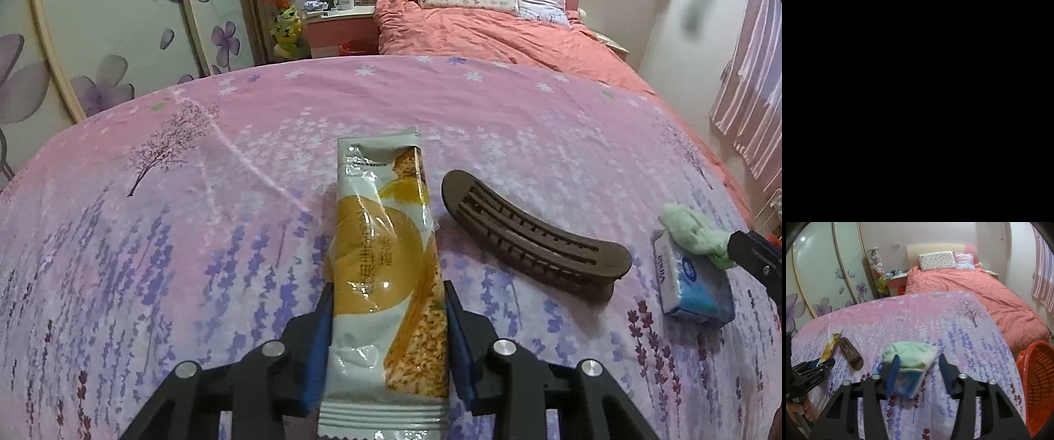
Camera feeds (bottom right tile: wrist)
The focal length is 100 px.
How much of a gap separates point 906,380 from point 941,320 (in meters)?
0.16

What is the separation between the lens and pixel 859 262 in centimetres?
139.6

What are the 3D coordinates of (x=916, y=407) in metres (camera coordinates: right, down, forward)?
(-0.004, 0.107, 0.116)

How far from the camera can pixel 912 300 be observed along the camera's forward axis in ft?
1.06

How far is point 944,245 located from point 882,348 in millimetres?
2216

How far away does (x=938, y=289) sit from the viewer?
997mm

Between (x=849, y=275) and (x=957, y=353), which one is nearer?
(x=957, y=353)

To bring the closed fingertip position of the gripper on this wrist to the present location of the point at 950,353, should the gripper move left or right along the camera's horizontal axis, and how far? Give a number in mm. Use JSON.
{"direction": "right", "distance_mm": 53}

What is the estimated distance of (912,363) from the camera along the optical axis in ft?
0.42

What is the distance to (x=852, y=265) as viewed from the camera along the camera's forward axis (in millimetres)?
1216

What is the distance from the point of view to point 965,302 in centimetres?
28.7

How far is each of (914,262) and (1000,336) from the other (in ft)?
6.78

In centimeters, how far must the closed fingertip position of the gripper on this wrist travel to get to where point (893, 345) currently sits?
5.2

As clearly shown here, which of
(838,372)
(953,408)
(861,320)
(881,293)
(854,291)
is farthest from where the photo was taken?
(881,293)

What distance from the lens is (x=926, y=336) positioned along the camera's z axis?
0.21 metres

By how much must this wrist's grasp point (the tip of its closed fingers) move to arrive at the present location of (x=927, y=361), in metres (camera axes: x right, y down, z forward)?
(0.009, 0.003, 0.003)

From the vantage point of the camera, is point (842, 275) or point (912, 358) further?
point (842, 275)

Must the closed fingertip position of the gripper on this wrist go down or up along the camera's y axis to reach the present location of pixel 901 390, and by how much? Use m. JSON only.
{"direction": "down", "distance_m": 0.041}

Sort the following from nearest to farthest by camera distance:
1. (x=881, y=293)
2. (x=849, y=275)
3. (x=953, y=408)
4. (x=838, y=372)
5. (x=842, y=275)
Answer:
(x=953, y=408)
(x=838, y=372)
(x=842, y=275)
(x=849, y=275)
(x=881, y=293)

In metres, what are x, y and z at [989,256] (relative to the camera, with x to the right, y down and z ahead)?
(1.671, -1.776, 1.565)

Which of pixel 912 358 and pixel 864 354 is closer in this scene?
pixel 912 358

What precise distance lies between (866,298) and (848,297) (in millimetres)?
564

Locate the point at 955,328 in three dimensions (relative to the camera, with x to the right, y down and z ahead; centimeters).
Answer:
(7.7, -0.6, 21.5)

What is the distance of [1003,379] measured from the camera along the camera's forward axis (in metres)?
0.12

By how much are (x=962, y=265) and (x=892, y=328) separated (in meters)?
2.03

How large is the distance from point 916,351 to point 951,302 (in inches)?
8.10

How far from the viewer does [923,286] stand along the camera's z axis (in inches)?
42.87
